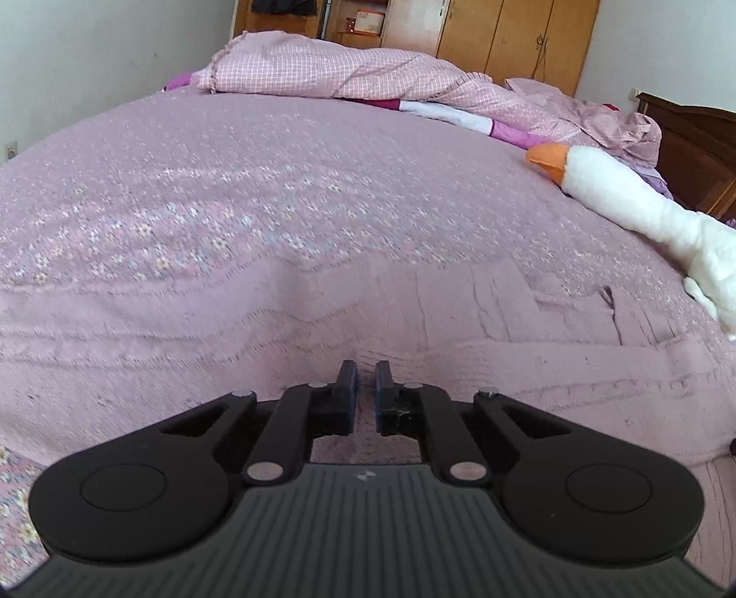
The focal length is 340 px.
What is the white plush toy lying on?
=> The white plush toy is lying on the bed.
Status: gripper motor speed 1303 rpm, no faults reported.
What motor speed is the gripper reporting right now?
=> The gripper is reporting a motor speed of 1303 rpm.
Say the depth of the bunched pink checked duvet at <330, 69>. Roughly is fine. Don't use digits.
=> Thirty inches.
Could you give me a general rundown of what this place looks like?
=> This is a bedroom seen from just above a large bed with pinkish floral bedding, with a black two-fingered gripper in the foreground. A white plush toy with an orange beak lies on the right side, and a checked cover is bunched up along the far side. Behind the bed are wooden cabinets and pale walls.
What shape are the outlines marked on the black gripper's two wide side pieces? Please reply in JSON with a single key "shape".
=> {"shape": "oval"}
